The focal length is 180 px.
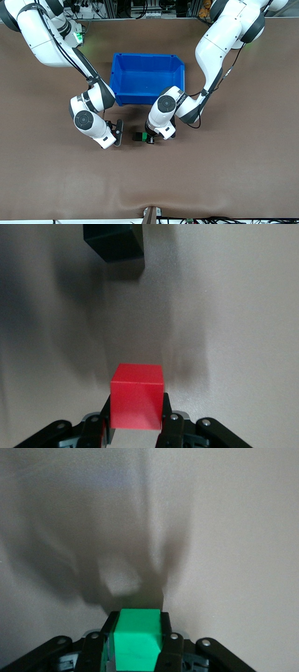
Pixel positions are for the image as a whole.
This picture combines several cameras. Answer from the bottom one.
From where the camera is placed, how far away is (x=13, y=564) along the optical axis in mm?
139

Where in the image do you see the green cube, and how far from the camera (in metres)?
(137, 642), 0.123 metres

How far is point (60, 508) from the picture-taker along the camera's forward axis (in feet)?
0.42

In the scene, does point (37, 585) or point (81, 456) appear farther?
point (37, 585)

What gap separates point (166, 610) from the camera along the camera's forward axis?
169 millimetres

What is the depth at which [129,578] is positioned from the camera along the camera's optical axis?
0.15 metres

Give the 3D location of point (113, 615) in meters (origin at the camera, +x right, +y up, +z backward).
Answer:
(-0.031, -0.045, -0.151)

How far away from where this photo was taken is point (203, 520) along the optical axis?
5.61 inches

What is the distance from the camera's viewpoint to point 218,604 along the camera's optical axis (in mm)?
174

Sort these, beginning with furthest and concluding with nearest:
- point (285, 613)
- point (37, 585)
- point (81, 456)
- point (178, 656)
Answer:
1. point (285, 613)
2. point (37, 585)
3. point (81, 456)
4. point (178, 656)

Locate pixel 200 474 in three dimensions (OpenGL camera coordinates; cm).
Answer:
(3.6, 6.3, -13.0)

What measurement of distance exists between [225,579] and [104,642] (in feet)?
0.38

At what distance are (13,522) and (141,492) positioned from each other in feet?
0.31

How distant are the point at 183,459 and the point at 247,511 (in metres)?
0.07

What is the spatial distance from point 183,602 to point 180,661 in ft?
0.27

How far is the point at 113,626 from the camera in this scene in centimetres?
13.6

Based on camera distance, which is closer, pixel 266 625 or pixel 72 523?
pixel 72 523

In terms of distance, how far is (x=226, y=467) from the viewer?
130 millimetres
